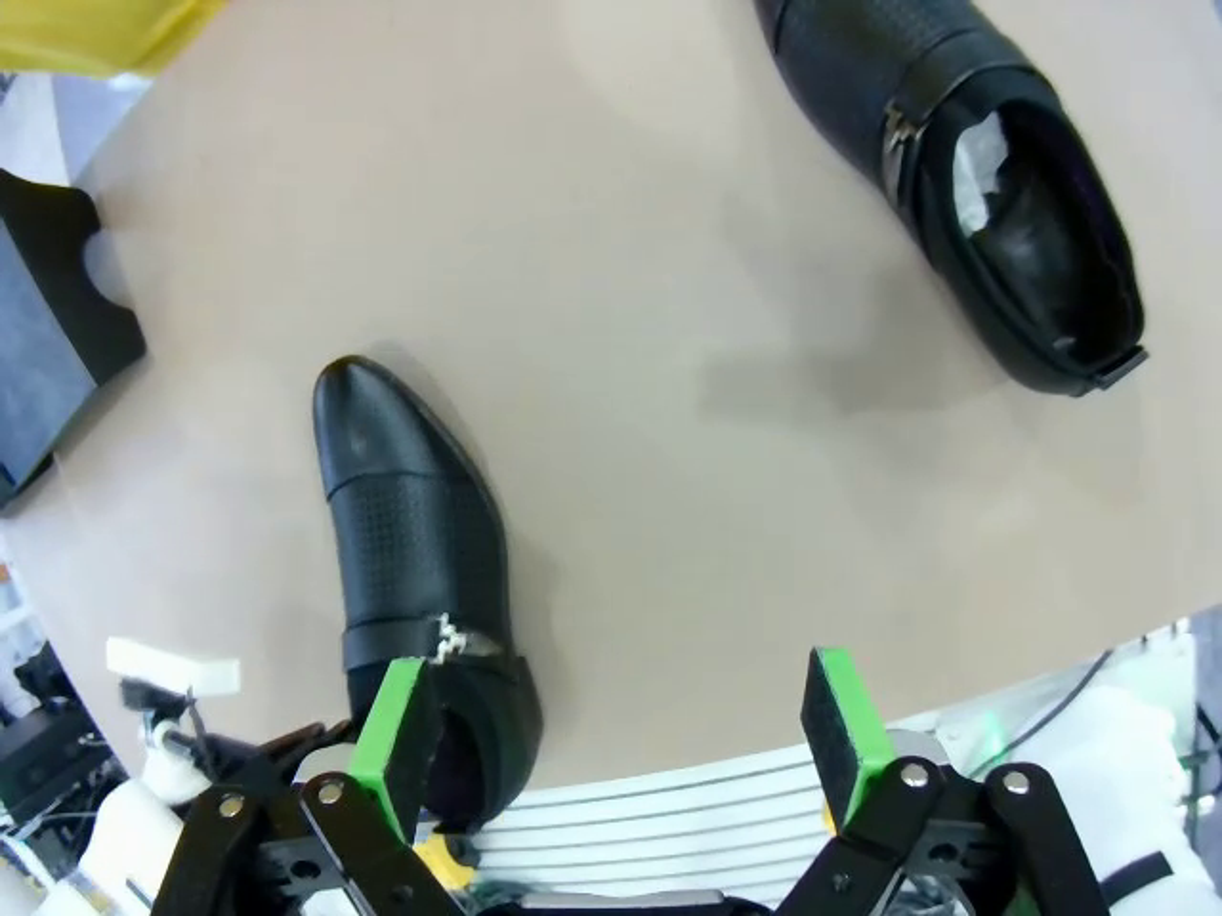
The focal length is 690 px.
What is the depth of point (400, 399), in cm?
36.4
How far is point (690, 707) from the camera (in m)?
0.400
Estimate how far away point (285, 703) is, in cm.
51.0
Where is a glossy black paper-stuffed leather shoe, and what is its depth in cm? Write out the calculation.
Location: (413, 510)
Endpoints: (346, 604), (507, 572)
Size in the image = √((507 - 346)² + (604 - 572)²) = 164 px
True size ≈ 9.1 cm
Distance = focal length × true size / size in the image = 690 × 9.1 / 164 = 38.3 cm
